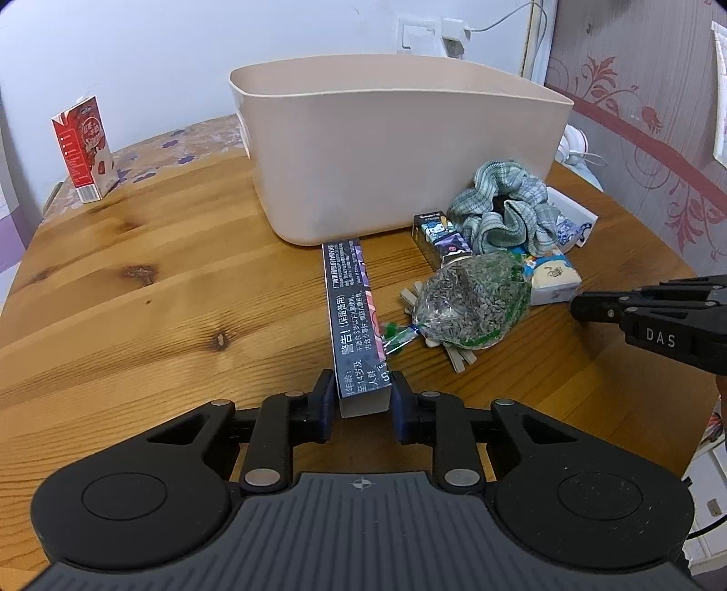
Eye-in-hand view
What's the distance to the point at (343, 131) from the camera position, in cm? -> I'd say 17.7 centimeters.
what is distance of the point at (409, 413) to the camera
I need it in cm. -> Depth: 10.1 centimeters.
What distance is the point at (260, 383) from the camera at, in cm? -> It's 17.5 centimeters away.
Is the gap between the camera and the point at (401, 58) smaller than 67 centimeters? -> Yes.
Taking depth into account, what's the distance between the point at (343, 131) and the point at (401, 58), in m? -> approx 0.250 meters
